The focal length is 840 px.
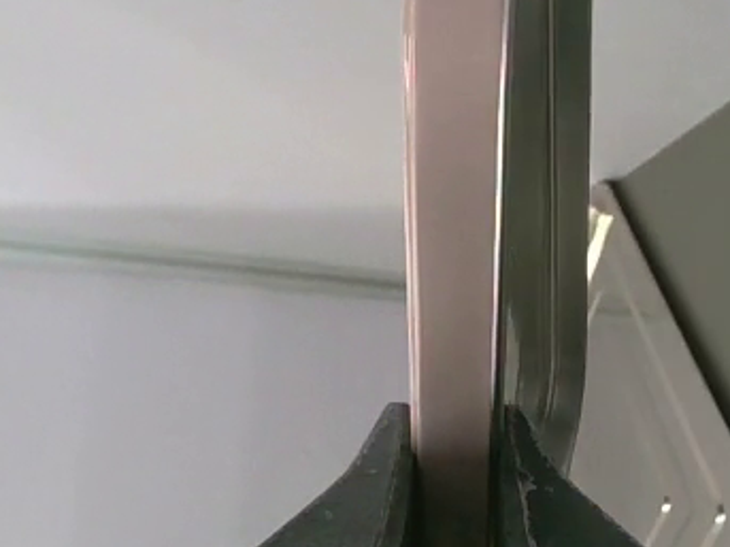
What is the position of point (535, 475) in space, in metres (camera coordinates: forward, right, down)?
(0.104, 0.022, 0.026)

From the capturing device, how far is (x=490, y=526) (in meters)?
0.114

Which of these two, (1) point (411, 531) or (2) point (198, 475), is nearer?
(1) point (411, 531)

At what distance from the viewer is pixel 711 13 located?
384 mm

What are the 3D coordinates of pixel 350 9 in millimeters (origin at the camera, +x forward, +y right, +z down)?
(429, -6, -132)

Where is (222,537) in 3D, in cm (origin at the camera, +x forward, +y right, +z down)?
(99.7, -16.5, 31.0)

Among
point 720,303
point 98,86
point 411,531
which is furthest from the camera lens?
point 98,86

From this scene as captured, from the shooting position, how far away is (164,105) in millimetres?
586

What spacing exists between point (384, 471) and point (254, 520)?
94.5 cm

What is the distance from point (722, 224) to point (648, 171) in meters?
0.120

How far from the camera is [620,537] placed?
84mm

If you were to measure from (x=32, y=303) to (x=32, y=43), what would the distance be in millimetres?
565

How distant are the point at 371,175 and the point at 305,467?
1.526ft

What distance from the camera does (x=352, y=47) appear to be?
0.471m

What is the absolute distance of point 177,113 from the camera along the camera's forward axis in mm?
601

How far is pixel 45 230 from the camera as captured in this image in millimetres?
993

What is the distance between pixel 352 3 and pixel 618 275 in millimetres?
284

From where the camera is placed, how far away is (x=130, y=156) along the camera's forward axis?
70.4 centimetres

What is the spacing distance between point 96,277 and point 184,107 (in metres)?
0.502

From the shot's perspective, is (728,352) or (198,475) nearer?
(728,352)

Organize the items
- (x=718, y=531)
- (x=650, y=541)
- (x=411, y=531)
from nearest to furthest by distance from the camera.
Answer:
(x=411, y=531), (x=718, y=531), (x=650, y=541)

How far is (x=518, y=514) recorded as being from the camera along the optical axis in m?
0.092

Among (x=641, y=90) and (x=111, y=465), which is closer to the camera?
(x=641, y=90)
